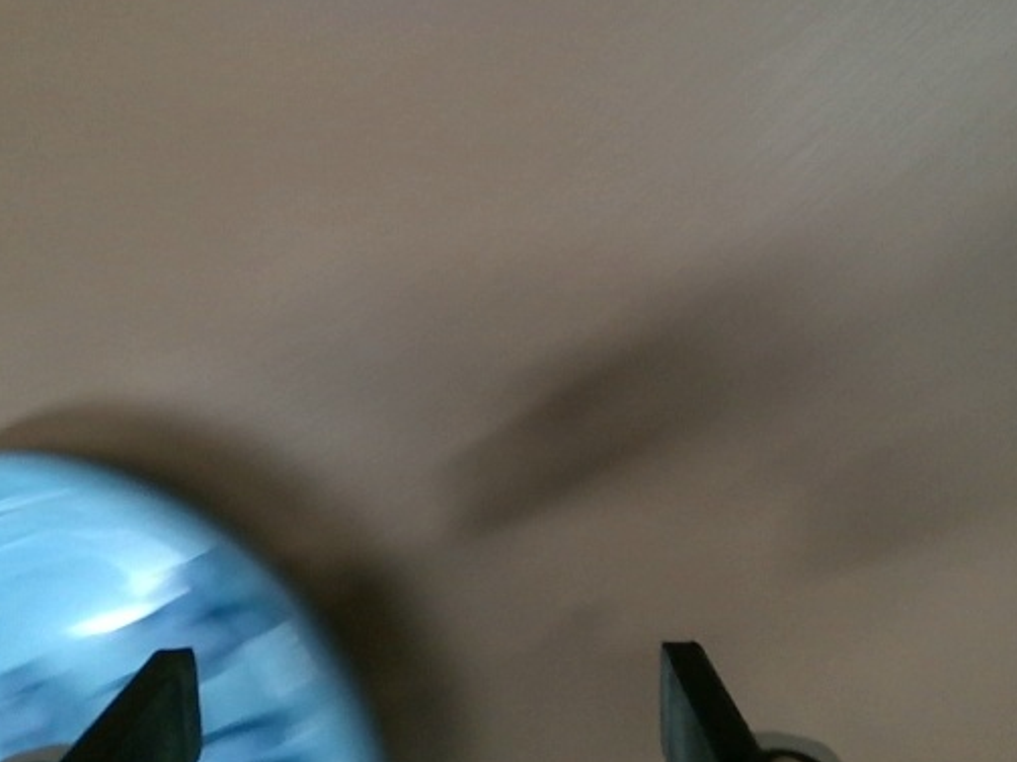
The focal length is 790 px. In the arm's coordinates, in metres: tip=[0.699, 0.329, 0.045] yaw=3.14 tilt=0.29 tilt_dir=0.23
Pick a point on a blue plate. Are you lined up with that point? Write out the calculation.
Blue plate: at (5, 584)
Where the gripper would land: (487, 571)
Offset right in the picture ~ -0.147 m
Offset up in the picture ~ -0.015 m
Picture right, in the arm's axes = (cos(yaw), sin(yaw)) = (cos(3.14), sin(3.14)) = (-1.000, 0.002)
Picture up, in the arm's axes = (-sin(yaw), cos(yaw)) = (-0.002, -1.000)
Move = offset right * picture right + offset up * picture up = -0.147 * (-1.000, 0.002) + (-0.015) * (-0.002, -1.000) = (0.147, 0.015) m
New position = tip + move = (0.699, 0.329) + (0.147, 0.015) = (0.846, 0.344) m
Distance to move = sqrt(0.147**2 + 0.015**2) = 0.148 m
Lined up (within 0.02 m)? 0.148 >= 0.02, so no
